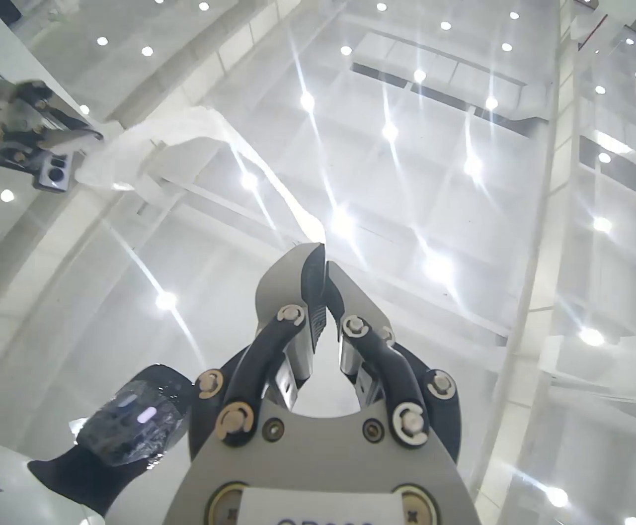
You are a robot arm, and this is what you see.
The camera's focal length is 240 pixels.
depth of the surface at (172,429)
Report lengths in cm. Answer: The camera is 44 centimetres from the surface at (172,429).
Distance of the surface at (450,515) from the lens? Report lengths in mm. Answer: The depth is 60 millimetres.
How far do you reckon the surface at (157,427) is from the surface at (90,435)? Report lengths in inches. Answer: Just about 4 inches.
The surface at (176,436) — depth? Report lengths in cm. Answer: About 45 centimetres.
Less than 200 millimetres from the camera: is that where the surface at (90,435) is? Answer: nope
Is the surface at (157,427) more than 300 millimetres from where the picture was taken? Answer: yep
